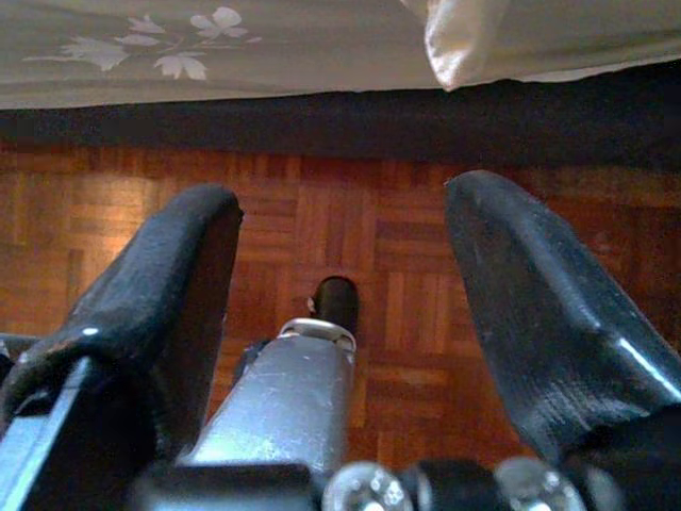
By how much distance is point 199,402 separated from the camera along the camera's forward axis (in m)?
0.071

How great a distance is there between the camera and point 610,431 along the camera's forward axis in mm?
56

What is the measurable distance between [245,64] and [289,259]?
1.164 ft

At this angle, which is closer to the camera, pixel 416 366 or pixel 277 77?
pixel 277 77

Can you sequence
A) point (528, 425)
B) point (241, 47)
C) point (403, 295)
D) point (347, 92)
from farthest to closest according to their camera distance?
point (403, 295) → point (347, 92) → point (241, 47) → point (528, 425)

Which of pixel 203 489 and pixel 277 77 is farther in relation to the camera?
pixel 277 77

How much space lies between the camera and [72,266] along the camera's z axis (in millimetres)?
707

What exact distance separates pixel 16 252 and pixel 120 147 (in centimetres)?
25.2

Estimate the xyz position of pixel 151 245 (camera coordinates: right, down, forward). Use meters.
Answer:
(-0.028, -0.001, 0.065)

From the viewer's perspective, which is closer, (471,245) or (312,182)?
(471,245)

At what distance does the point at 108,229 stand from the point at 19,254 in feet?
0.525

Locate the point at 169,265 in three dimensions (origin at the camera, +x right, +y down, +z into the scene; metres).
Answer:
(-0.024, 0.002, 0.062)

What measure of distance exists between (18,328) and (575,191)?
0.936m

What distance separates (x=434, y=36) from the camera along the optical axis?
0.214 meters

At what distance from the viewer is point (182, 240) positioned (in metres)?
0.067

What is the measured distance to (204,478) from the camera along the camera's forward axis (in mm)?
47

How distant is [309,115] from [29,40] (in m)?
0.238

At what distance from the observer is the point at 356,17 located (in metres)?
0.296

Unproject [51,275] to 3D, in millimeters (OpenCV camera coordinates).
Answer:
(-473, 36, 710)

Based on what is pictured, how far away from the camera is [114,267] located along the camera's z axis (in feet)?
0.203

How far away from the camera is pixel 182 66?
373mm

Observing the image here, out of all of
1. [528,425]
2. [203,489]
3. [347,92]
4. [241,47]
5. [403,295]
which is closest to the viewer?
[203,489]
